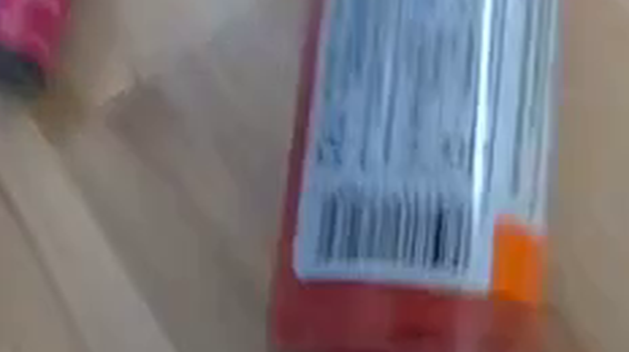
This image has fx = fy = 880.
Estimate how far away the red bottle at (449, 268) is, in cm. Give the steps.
Physical size ~ 3.3 cm
Opposite edges: (279, 253), (543, 277)
Size in pixels = sqrt((543 - 279)**2 + (277 - 253)**2) = 265 px
Distance = focal length * physical size / size in pixels = 880 * 3.3 / 265 = 11.0 cm
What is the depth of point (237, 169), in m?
0.142
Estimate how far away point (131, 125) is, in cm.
14.6
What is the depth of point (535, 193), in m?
0.108
